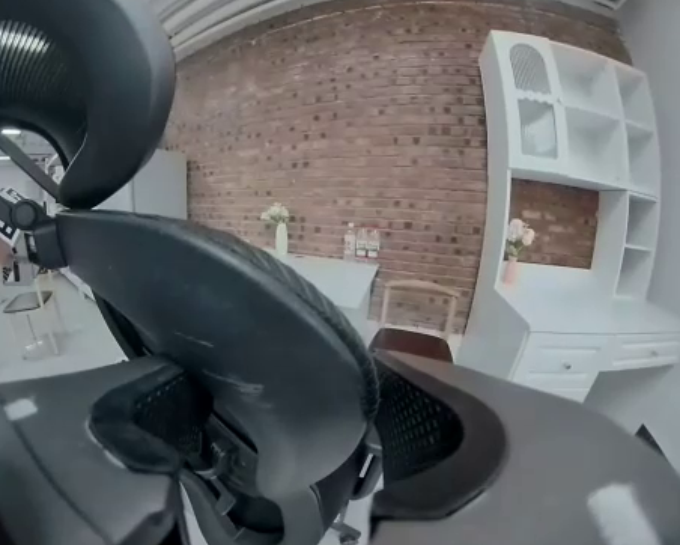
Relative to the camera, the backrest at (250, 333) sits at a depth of 6cm.
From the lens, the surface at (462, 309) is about 137cm away.
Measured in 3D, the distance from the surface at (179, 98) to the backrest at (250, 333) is 255cm.
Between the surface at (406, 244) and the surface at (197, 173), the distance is 174cm.
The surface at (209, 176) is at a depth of 155cm.
